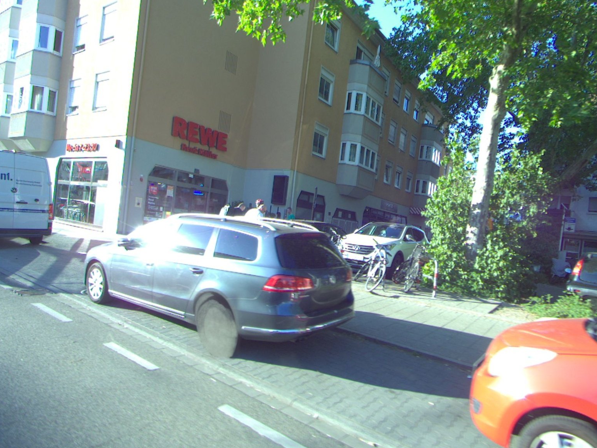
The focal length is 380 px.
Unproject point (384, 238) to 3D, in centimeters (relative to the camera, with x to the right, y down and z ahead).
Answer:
(253, 40, 1110)

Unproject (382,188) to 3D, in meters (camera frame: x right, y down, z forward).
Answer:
(5.93, -2.40, 26.71)

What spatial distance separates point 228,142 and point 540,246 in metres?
16.3

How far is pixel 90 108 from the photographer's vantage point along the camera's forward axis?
17.1 m

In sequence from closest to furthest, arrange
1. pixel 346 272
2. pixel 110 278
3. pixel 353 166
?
pixel 346 272
pixel 110 278
pixel 353 166

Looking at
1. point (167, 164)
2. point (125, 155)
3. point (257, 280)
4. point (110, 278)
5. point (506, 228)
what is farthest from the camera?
point (167, 164)

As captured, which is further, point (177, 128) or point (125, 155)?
point (177, 128)

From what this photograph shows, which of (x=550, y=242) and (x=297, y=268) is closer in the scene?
(x=297, y=268)

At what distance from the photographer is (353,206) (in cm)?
2369

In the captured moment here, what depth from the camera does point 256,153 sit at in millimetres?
19937

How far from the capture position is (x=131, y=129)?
50.3ft

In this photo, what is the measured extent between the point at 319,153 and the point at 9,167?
549 inches

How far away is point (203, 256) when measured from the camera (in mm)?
4519

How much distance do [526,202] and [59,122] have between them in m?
20.1

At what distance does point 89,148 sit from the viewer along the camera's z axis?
55.2ft

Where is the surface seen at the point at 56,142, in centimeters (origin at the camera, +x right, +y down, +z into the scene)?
(-1153, -372, 1899)

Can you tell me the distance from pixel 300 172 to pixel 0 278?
1351 centimetres

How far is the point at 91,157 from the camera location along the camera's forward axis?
16790mm

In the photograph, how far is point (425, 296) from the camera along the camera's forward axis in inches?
316

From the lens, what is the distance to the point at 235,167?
1973 centimetres

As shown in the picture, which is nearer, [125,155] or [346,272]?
[346,272]

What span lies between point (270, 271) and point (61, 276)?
5916mm

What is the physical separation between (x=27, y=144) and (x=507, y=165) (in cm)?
2091
